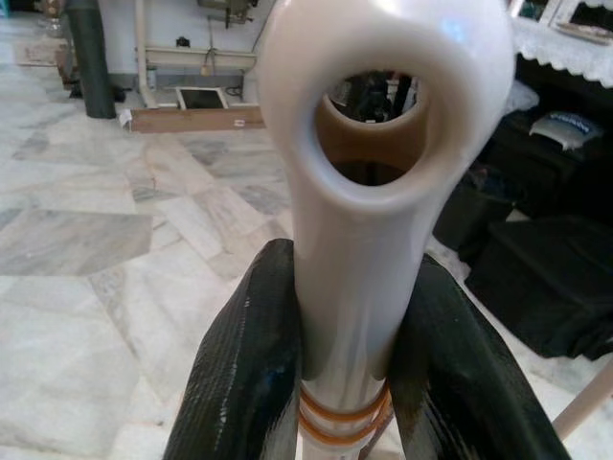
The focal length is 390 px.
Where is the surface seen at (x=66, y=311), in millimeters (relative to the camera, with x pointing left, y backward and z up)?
(606, -957, -205)

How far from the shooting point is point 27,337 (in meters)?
0.888

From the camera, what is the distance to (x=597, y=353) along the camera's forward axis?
112.8cm

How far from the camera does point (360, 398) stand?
0.084 m

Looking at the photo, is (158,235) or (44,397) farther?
(158,235)

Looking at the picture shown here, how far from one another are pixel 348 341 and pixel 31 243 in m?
1.324

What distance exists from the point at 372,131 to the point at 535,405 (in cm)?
5.1

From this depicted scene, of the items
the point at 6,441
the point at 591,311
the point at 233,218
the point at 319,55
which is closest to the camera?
the point at 319,55

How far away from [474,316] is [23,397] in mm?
1008

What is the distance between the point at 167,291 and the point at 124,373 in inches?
9.90

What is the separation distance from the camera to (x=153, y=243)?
1.206 m

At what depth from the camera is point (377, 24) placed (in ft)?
0.185

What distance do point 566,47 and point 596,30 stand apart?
0.296 feet

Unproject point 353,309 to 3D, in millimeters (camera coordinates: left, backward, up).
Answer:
(-7, -64, -13)

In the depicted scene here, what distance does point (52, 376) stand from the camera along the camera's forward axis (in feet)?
2.733

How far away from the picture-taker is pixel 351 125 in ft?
0.217

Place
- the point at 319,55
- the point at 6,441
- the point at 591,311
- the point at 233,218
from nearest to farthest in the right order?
the point at 319,55, the point at 6,441, the point at 591,311, the point at 233,218

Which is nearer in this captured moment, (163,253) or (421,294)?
(421,294)

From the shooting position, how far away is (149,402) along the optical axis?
2.710 ft

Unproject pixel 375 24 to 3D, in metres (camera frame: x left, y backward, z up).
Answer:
(-0.009, -0.056, 0.030)

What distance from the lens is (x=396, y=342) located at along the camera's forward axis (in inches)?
2.96

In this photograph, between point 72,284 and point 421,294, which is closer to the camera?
point 421,294

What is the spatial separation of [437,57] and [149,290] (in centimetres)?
111.7
